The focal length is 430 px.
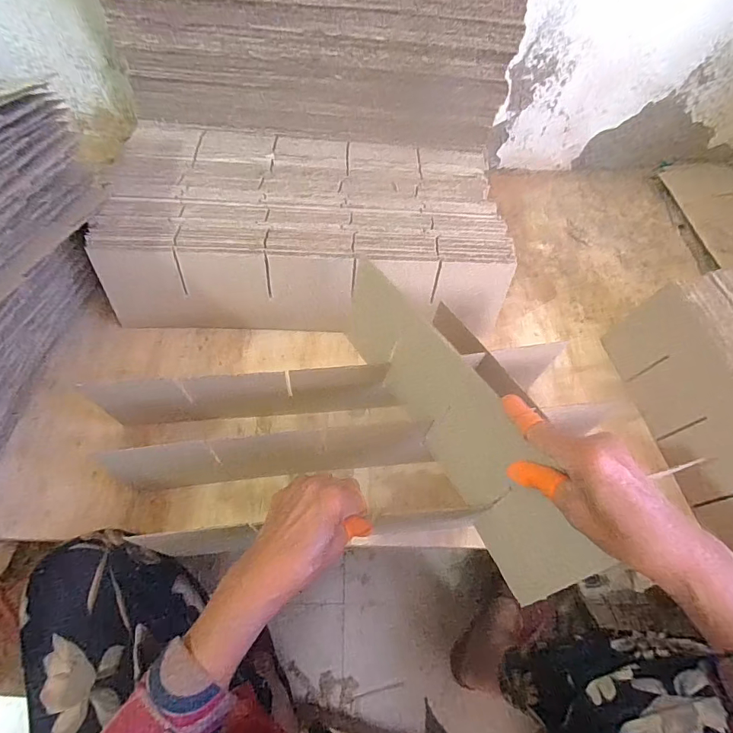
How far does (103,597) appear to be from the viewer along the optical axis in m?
0.39

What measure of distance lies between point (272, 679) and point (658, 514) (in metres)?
0.60

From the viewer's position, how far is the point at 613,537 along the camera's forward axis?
0.27 m

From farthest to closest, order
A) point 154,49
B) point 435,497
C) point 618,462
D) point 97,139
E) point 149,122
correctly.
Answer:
point 97,139 → point 149,122 → point 154,49 → point 435,497 → point 618,462

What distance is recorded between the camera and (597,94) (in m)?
0.76

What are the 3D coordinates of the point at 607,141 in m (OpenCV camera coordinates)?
(0.467, -0.438, 0.838)

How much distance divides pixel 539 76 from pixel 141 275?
0.72m

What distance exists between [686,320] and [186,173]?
71.4 centimetres

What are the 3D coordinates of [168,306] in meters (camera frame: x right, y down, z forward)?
(-0.280, -0.085, 0.600)

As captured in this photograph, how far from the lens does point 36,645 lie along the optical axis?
0.36 metres

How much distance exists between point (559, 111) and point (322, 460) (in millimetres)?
756

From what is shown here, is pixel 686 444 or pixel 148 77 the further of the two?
pixel 148 77

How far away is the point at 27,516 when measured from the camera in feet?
1.57

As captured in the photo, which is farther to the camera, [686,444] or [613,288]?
[613,288]

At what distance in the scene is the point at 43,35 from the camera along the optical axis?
2.244 feet

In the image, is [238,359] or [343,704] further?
[343,704]

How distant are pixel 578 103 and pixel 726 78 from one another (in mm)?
233

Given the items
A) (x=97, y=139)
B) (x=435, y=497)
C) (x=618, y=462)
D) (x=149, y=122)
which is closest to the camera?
(x=618, y=462)

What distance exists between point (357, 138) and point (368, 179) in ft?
0.32

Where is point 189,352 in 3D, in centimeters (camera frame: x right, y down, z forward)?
(-25.4, -2.1, 61.2)

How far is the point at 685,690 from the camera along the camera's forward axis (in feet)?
1.20

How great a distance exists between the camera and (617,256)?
0.77 meters

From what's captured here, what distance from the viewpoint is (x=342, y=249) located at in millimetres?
565
